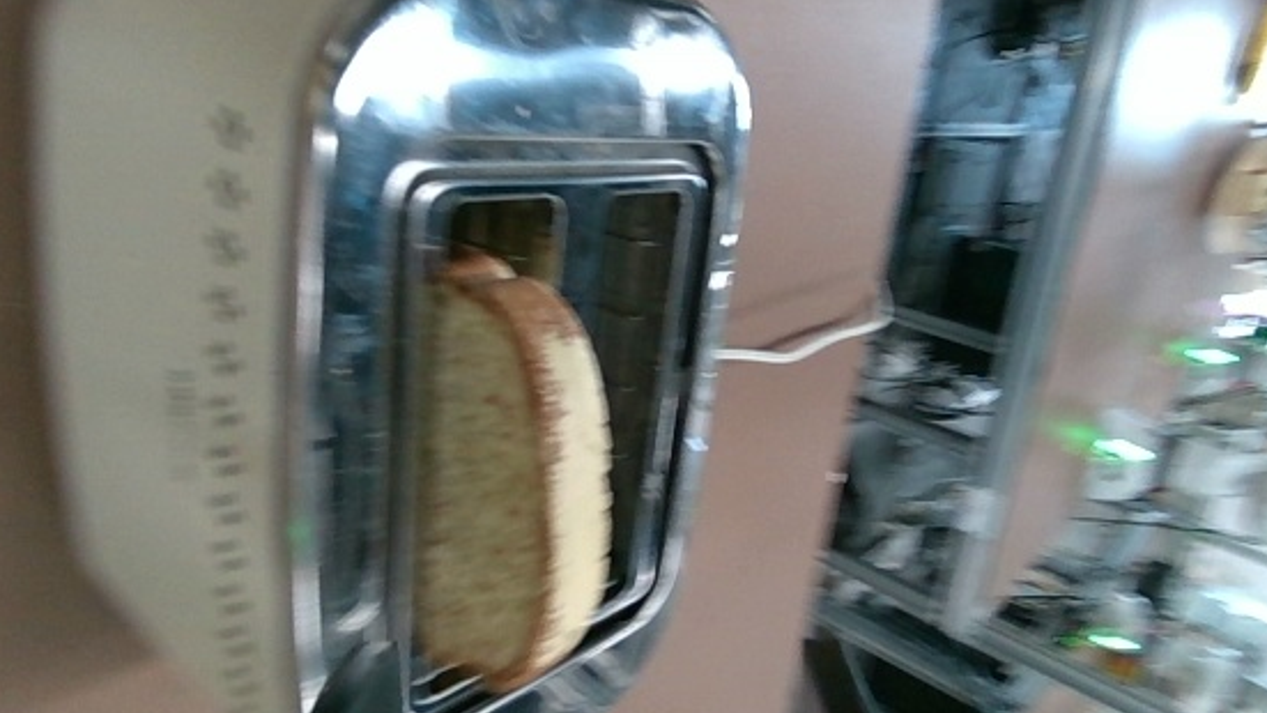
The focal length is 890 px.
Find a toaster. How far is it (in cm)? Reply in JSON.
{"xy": [152, 323], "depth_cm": 23.1}
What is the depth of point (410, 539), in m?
0.22
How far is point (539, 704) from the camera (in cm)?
28.2
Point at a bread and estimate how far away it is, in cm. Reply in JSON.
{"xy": [516, 472], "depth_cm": 19.4}
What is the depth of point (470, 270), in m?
0.20
